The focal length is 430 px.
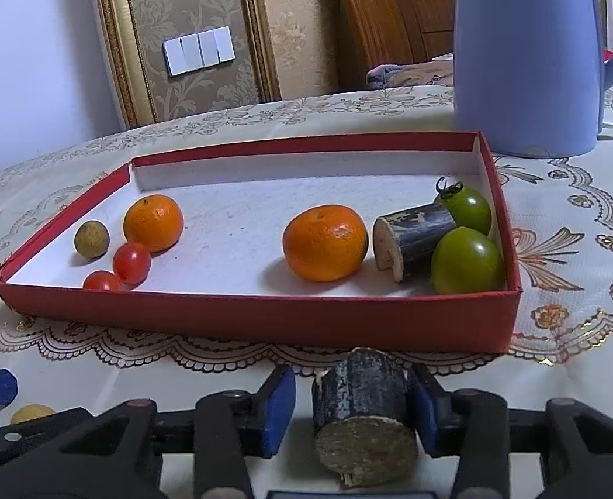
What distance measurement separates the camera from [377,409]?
0.357 feet

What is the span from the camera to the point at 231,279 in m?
0.25

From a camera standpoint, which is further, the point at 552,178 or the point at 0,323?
the point at 552,178

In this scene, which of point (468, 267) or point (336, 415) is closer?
point (336, 415)

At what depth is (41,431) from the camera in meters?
0.12

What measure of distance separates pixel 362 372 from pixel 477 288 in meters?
0.08

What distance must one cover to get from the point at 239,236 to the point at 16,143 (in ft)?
2.94

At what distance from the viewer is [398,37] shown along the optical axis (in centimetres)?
116.2

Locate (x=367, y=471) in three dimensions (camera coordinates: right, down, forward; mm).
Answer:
(17, 64, 114)

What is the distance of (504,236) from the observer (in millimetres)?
191

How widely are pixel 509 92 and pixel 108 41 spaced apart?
0.86 metres

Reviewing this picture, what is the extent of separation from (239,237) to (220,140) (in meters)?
0.26

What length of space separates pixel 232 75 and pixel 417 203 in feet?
2.92

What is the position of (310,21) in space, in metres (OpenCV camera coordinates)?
(-0.003, -0.649, 1.124)

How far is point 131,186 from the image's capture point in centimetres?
38.5

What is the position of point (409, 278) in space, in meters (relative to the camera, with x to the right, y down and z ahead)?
(0.052, 0.015, 0.216)

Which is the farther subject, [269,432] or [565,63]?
[565,63]

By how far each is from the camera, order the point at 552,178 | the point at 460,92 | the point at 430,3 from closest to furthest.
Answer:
1. the point at 552,178
2. the point at 460,92
3. the point at 430,3

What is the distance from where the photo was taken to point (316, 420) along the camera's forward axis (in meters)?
0.12

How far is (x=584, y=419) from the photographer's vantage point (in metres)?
0.07

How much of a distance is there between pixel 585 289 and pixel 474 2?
26.9cm

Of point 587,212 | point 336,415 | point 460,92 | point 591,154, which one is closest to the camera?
point 336,415

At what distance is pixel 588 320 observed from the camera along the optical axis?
0.545ft
